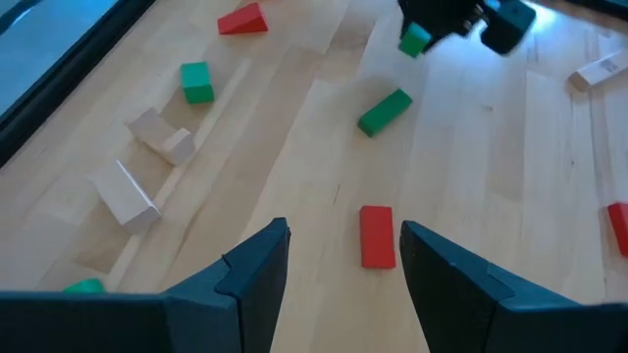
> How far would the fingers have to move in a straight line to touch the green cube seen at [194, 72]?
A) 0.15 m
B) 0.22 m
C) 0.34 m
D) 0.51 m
C
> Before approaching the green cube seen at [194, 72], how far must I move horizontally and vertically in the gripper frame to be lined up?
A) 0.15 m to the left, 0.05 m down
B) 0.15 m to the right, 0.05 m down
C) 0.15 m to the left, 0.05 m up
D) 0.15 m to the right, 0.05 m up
C
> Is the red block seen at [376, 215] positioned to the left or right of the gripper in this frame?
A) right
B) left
A
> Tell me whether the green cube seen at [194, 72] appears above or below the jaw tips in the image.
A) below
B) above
B
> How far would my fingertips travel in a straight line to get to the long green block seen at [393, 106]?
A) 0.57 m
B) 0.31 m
B
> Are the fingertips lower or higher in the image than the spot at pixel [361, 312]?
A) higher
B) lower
A
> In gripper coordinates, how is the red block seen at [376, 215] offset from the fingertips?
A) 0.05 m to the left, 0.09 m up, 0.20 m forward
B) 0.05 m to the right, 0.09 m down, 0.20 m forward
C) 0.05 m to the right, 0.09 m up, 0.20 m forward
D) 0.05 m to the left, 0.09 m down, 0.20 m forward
B
